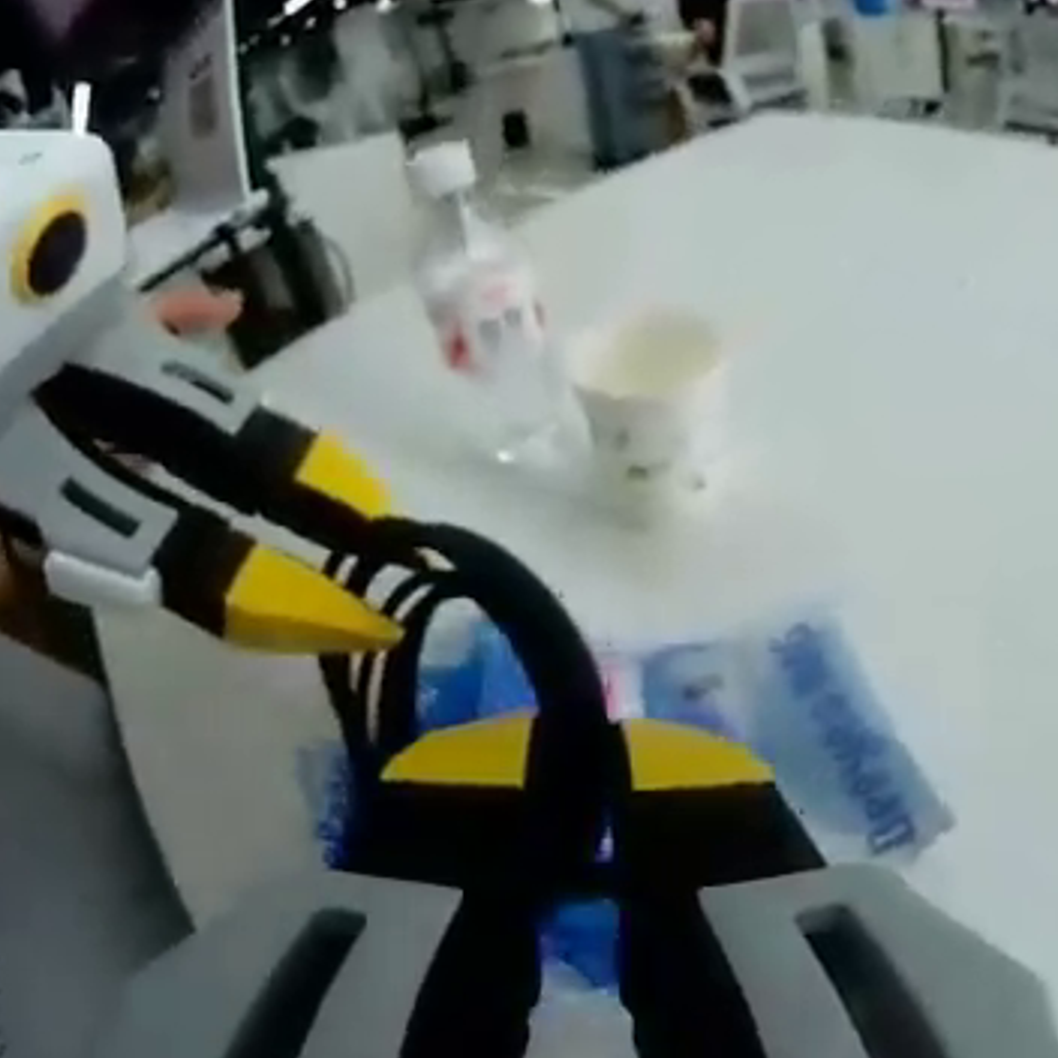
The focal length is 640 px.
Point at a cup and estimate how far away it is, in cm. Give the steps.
Location: (650, 371)
Endpoints: (635, 313), (683, 505)
Apparent size = √((683 - 635)² + (505 - 313)²) = 198 px
Physical size ≈ 9.5 cm
Depth = focal length · physical size / apparent size = 640 · 9.5 / 198 = 30.7 cm
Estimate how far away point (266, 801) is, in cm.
21.9
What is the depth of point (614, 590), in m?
0.278
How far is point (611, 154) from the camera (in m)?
3.525
